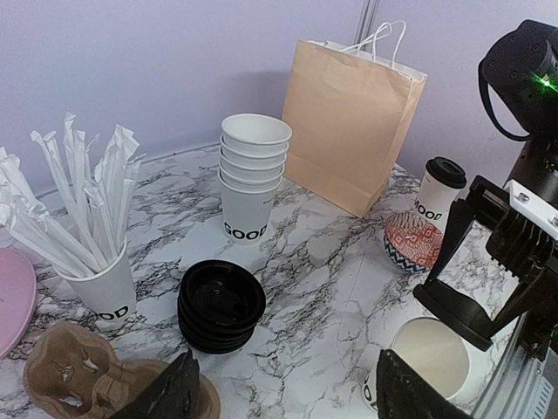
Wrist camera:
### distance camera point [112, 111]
Depth: 0.478 m.

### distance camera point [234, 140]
Depth: 0.326 m.

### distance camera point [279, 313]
Depth: 0.363 m.

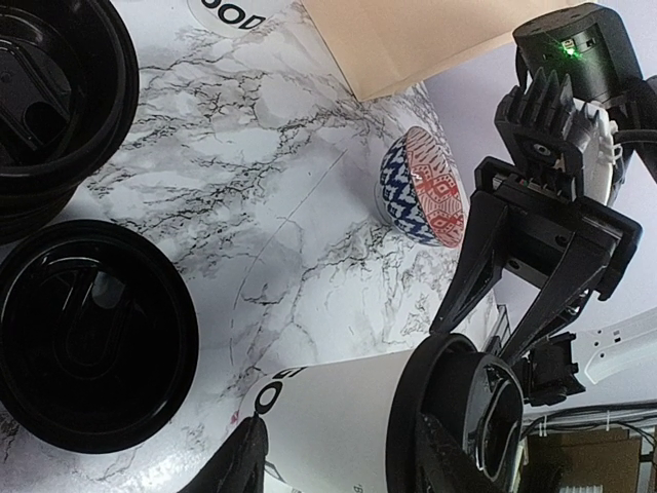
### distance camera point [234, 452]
Depth: 0.071 m.

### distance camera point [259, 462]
Depth: 0.088 m.

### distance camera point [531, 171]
Depth: 0.134 m.

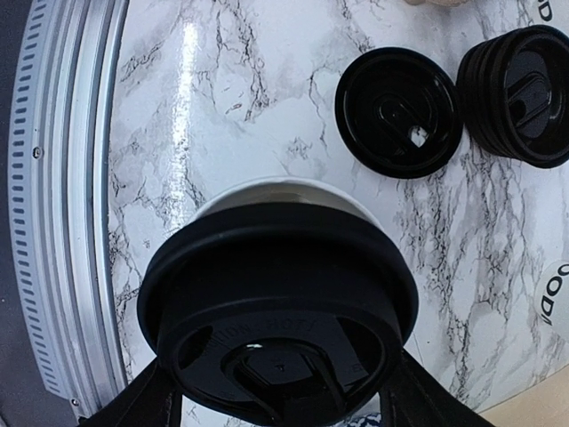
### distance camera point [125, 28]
Depth: 0.197 m.

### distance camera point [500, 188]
Depth: 0.207 m.

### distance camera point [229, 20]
Depth: 0.195 m.

